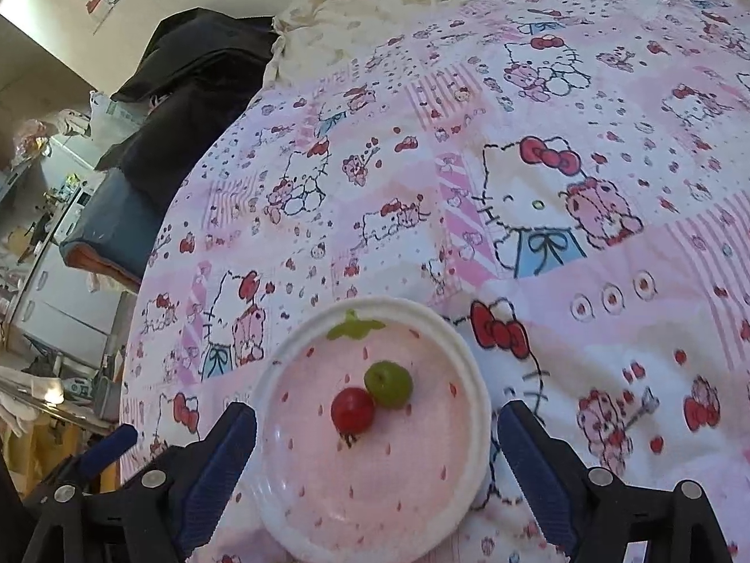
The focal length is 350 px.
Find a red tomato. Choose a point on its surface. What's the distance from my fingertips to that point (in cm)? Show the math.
Where the fingertips would meet: at (379, 408), depth ≈ 12.9 cm
Red tomato: at (352, 409), depth ≈ 23.3 cm
Ahead = object depth - fingertip depth = 23.3 - 12.9 = 10.4 cm
Right of the fingertips ≈ -1.7 cm
Down from the fingertips ≈ 3.0 cm
Straight-line distance = √(ahead² + right² + down²) = √(10.4² + (-1.7)² + 3.0²) = 11.0 cm
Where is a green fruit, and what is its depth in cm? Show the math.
Position in the image: (388, 384)
Edge pixels: (367, 371), (409, 398)
Apparent span = √((409 - 367)² + (398 - 371)²) = 50 px
Physical span ≈ 3.4 cm
Depth = focal length × physical span / apparent span = 350 × 3.4 / 50 = 23.8 cm
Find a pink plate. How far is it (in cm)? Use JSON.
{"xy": [299, 527], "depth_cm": 22.0}
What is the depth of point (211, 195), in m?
0.47
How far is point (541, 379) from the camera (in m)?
0.19
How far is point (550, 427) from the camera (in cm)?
17.9
